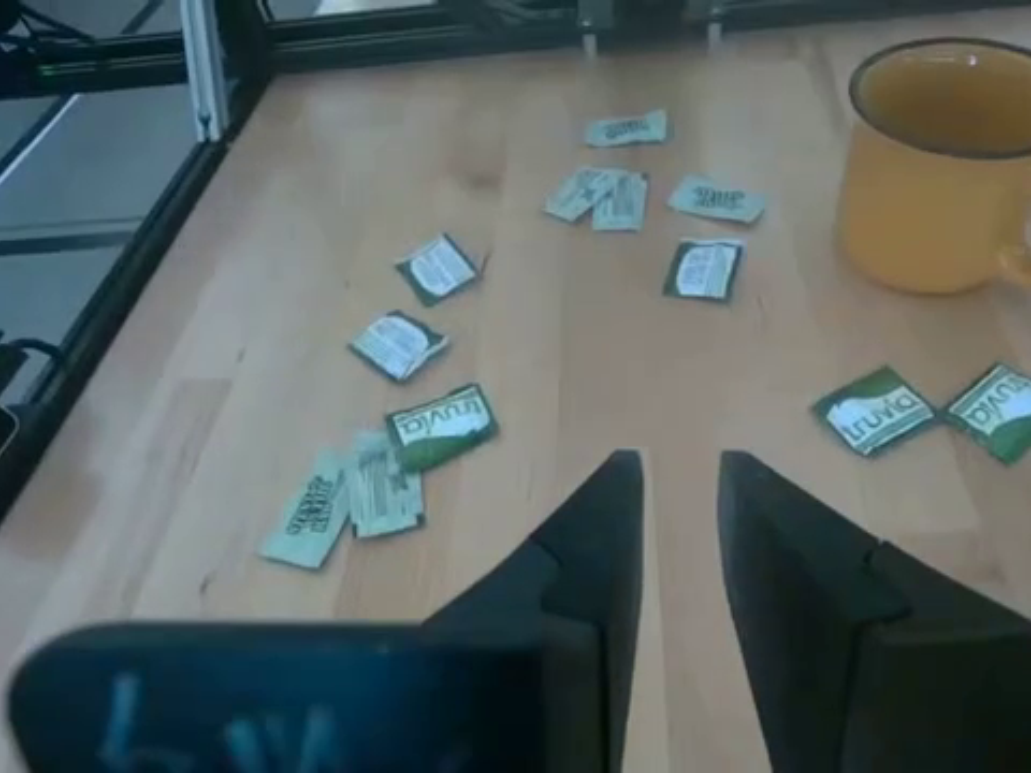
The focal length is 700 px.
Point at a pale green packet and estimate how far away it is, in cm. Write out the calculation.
Pixel: (875, 411)
Endpoints: (857, 381), (892, 445)
Span in the image = sqrt((892 - 857)**2 + (445 - 381)**2) = 73 px
Real span ~ 3.7 cm
Depth = focal length * real span / span in the image = 700 * 3.7 / 73 = 35.5 cm
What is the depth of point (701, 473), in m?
0.326
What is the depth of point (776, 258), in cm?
41.8
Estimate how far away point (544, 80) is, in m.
0.585
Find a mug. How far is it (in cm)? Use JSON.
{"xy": [976, 108], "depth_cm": 37.8}
